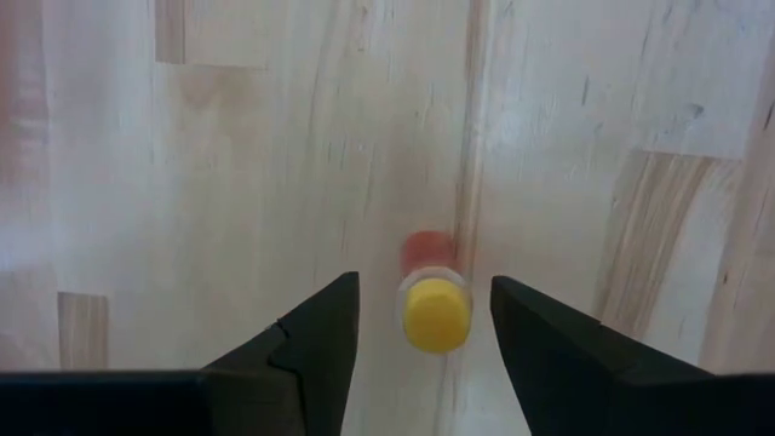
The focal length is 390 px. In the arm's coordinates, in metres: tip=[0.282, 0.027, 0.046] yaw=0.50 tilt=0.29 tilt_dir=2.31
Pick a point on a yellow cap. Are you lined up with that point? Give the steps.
Yellow cap: pixel (435, 308)
Going straight down, the gripper lands at: (427, 290)
Offset right in the picture ≈ 0.002 m
Offset up in the picture ≈ 0.001 m
Picture right, in the arm's axes = (cos(yaw), sin(yaw)) = (cos(0.50), sin(0.50)) = (0.878, 0.479)
Picture up, in the arm's axes = (-sin(yaw), cos(yaw)) = (-0.479, 0.878)
Move = offset right * picture right + offset up * picture up = 0.002 * (0.878, 0.479) + 0.001 * (-0.479, 0.878) = (0.001, 0.002) m
Goal = tip + move = (0.282, 0.027) + (0.001, 0.002) = (0.283, 0.029) m
Distance to move = sqrt(0.001^2 + 0.002^2) = 0.002 m
Lined up (within 0.02 m)? 0.002 < 0.02, so yes
